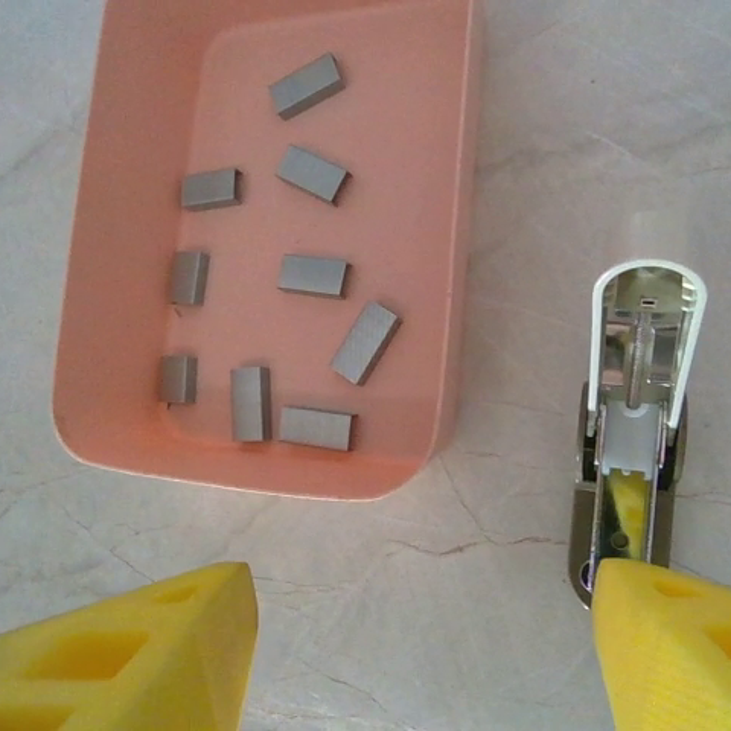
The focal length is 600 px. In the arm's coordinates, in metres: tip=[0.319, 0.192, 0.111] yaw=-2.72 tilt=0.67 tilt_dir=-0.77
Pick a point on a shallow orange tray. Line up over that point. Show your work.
Shallow orange tray: pixel (186, 67)
Going straight down, the gripper lands at: (511, 527)
Error right in the image ≈ -0.119 m
Error up in the image ≈ 0.175 m
Image right, in the arm's axes = (cos(yaw), sin(yaw)) = (cos(-2.72), sin(-2.72)) = (-0.912, -0.409)
Image up, in the arm's axes = (-sin(yaw), cos(yaw)) = (0.409, -0.912)
Move = error right × image right + error up × image up = -0.119 × (-0.912, -0.409) + 0.175 × (0.409, -0.912) = (0.180, -0.111) m
Target = tip + move = (0.319, 0.192) + (0.180, -0.111) = (0.499, 0.081) m
Length of the move = √(0.180² + (-0.111)²) = 0.211 m
Lined up before the move (within 0.02 m)? 0.211 ≥ 0.02, so no
